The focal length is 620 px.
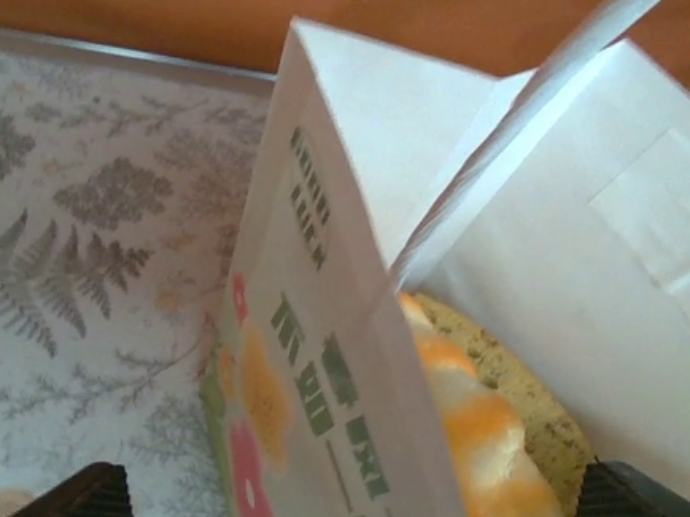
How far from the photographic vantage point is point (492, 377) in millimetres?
243

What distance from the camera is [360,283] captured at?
13.8 cm

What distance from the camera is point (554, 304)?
0.24 metres

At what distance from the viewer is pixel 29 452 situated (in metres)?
0.32

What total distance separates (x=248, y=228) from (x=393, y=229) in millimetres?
49

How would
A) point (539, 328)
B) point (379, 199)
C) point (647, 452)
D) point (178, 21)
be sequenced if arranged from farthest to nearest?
point (178, 21) > point (539, 328) > point (647, 452) > point (379, 199)

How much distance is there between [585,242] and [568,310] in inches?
1.19

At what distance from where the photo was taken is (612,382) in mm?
230

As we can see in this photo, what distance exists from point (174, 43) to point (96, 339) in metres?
0.27

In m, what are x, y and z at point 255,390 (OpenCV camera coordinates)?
(-0.034, 0.050, 0.233)

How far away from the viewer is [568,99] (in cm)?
20.4

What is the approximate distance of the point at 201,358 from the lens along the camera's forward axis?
1.230ft

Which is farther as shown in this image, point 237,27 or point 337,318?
point 237,27

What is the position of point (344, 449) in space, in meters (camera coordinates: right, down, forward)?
(0.000, 0.050, 0.163)

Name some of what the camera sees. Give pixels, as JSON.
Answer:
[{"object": "loop handle", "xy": [630, 2]}]

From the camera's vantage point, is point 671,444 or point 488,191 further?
point 488,191

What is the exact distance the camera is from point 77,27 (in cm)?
48.7

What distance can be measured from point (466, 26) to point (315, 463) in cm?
44.0
